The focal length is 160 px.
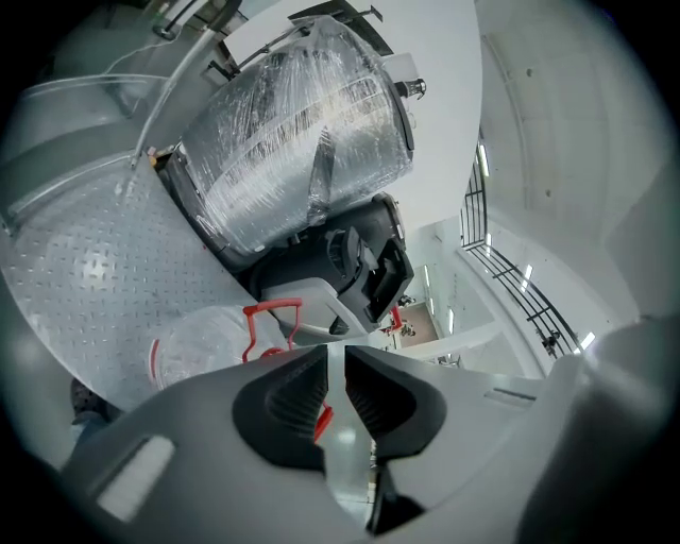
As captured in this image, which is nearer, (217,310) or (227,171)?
(227,171)

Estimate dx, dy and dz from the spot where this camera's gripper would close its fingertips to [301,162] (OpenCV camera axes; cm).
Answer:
(-12.2, -40.8, 32.7)

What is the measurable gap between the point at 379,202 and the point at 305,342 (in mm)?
1166

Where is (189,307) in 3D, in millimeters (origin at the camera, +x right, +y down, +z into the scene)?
(-564, 120, 485)

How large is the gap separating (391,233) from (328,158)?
0.917 metres

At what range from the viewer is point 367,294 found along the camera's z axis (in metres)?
0.727

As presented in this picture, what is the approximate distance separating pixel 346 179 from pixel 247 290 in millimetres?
739

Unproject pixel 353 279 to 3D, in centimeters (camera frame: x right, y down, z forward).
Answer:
(6.5, 1.7, 68.8)

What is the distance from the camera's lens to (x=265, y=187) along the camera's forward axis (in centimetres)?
48.2

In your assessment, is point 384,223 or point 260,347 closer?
point 260,347

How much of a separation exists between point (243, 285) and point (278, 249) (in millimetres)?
295

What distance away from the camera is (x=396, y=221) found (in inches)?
46.64

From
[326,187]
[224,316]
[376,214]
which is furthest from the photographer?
[376,214]

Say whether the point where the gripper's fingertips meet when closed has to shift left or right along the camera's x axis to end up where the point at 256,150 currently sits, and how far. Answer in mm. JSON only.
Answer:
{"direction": "left", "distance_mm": 267}

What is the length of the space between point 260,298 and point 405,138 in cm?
93.2

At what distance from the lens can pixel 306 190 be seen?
0.500 metres

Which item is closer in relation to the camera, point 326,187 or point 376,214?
point 326,187

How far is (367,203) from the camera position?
1273mm

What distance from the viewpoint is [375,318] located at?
800 millimetres

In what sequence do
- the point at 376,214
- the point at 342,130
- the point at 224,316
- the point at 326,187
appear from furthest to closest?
the point at 376,214, the point at 224,316, the point at 326,187, the point at 342,130

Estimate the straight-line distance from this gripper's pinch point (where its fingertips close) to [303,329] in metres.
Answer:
0.826

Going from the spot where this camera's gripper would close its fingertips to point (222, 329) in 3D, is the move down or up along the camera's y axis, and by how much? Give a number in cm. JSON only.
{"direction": "down", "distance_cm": 17.7}

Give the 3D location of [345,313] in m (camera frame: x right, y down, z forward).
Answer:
(0.037, 0.183, 0.765)

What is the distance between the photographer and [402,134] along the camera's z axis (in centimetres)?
38.3

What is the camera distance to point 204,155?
40.7cm

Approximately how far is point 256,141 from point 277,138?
73 millimetres

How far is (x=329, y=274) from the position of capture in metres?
0.694
